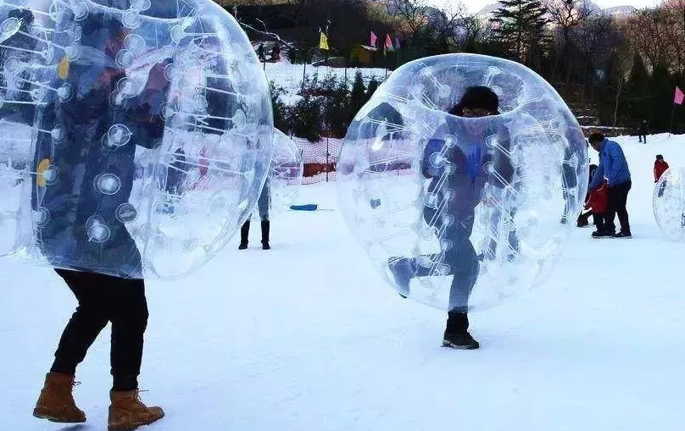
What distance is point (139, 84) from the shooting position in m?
3.21

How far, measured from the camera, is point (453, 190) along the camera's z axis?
4.28 metres

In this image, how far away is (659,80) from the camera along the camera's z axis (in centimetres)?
4392

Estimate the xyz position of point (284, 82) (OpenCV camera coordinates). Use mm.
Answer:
(-3392, -7792, 44418)

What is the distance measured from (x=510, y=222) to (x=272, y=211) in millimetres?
8409

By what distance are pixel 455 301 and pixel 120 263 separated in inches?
80.7

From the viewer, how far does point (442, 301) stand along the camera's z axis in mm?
4521

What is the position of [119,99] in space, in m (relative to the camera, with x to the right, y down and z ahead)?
(-0.92, -0.48, 3.16)

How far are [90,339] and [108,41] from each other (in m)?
1.38

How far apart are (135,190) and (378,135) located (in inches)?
67.2

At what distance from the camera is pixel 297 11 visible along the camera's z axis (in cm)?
6373

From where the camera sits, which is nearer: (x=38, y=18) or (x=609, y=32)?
(x=38, y=18)

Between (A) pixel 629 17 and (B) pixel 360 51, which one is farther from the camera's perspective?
(A) pixel 629 17

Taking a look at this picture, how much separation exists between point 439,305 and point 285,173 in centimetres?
778

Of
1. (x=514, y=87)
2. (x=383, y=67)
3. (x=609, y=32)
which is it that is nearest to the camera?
(x=514, y=87)

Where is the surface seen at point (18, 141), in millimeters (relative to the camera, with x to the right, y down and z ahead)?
(-1339, -305, 3173)

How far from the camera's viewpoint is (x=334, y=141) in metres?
35.2

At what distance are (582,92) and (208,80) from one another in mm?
51417

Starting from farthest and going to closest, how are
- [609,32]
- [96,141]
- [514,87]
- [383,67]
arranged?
1. [609,32]
2. [383,67]
3. [514,87]
4. [96,141]

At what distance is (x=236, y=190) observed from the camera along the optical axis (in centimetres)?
354

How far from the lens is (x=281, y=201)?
12.8 m

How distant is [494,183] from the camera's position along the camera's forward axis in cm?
429

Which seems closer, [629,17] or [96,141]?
[96,141]
